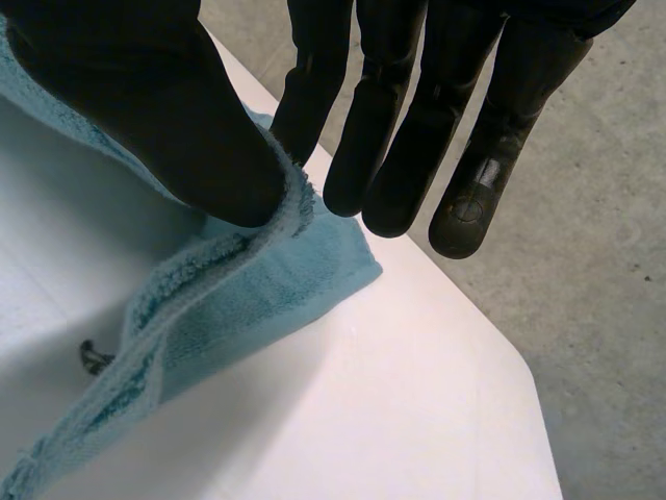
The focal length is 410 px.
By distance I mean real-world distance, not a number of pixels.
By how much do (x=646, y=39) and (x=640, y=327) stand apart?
39.5 cm

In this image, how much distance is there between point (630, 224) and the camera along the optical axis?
57.1 cm

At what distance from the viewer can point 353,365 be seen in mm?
299

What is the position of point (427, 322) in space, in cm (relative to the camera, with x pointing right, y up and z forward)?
(11.0, -8.5, 46.0)

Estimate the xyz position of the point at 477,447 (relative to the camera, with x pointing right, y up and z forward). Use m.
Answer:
(0.125, -0.170, 0.345)

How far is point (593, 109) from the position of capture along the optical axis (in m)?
0.552

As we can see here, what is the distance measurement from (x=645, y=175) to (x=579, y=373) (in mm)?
312

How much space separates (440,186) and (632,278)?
0.303m

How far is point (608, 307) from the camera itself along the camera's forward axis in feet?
1.985

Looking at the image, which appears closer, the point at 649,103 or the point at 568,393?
the point at 649,103

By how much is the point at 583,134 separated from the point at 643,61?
10.6cm

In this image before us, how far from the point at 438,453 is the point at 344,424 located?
0.095m

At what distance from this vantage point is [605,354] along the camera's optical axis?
0.622 metres

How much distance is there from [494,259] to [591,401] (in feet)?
0.899

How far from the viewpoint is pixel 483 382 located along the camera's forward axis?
17.98 inches

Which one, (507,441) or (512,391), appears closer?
(507,441)

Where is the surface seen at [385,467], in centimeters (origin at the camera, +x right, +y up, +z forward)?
(3.4, -13.4, 24.8)

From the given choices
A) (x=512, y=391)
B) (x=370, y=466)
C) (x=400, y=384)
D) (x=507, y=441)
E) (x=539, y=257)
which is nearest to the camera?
(x=370, y=466)

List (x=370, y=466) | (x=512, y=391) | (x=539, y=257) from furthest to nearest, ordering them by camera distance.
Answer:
(x=539, y=257), (x=512, y=391), (x=370, y=466)

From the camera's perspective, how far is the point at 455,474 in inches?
11.57

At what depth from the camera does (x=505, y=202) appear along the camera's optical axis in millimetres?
617

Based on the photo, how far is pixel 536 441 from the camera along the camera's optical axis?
0.460 metres

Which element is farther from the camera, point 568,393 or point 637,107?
point 568,393
